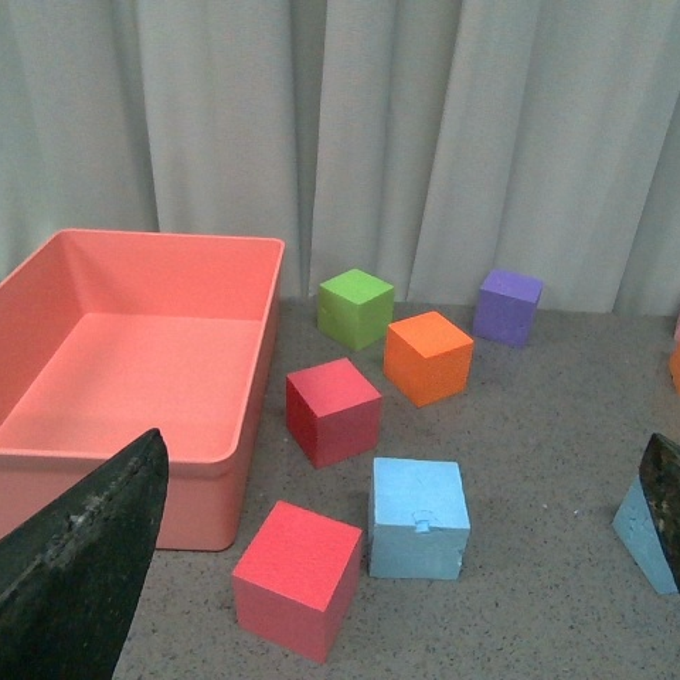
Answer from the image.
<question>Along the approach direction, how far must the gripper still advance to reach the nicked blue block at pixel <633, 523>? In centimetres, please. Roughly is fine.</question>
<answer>21 centimetres</answer>
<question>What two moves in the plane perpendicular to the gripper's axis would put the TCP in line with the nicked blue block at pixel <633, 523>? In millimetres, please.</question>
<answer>200 millimetres right / 251 millimetres down</answer>
